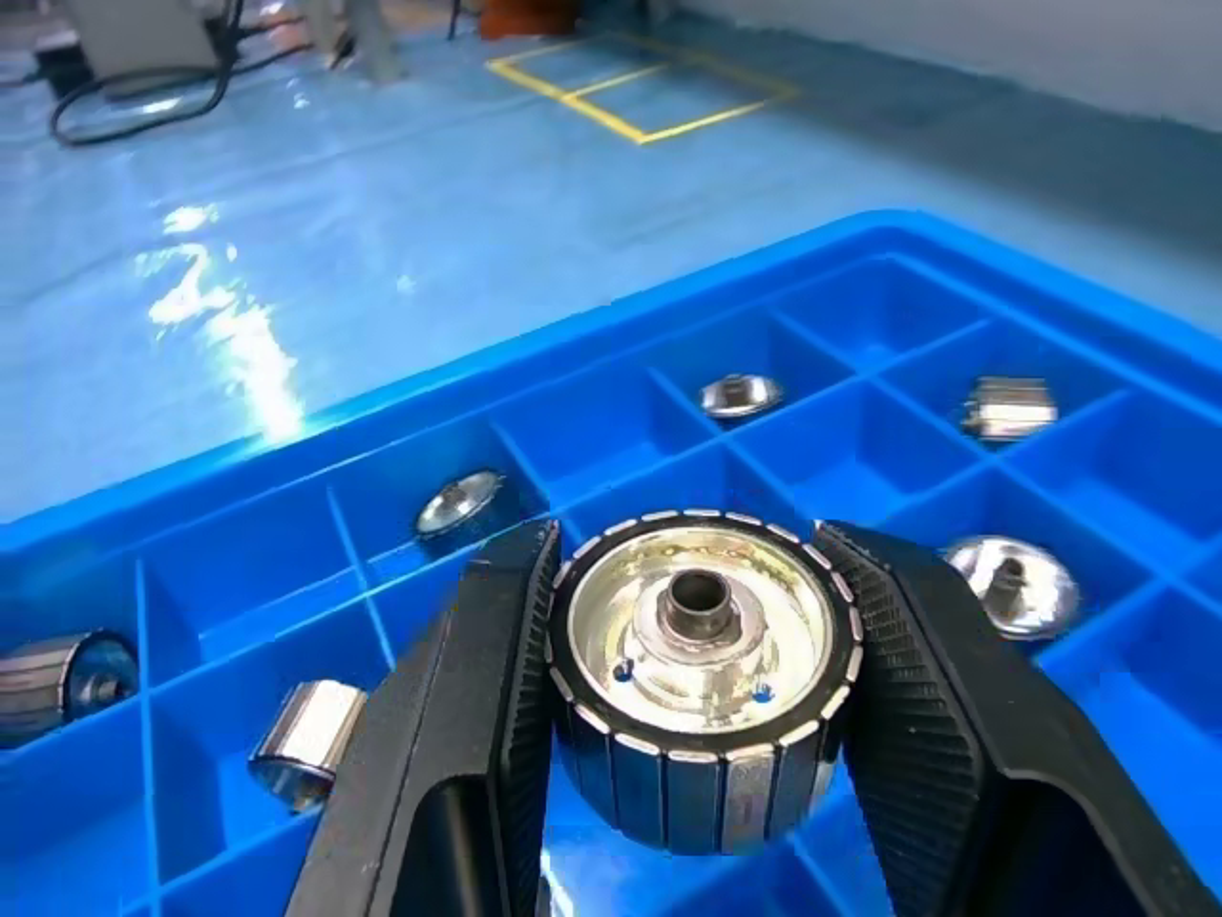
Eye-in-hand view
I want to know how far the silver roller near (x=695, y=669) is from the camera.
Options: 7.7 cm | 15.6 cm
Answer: 7.7 cm
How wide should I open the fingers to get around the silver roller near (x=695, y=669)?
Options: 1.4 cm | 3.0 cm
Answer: 3.0 cm
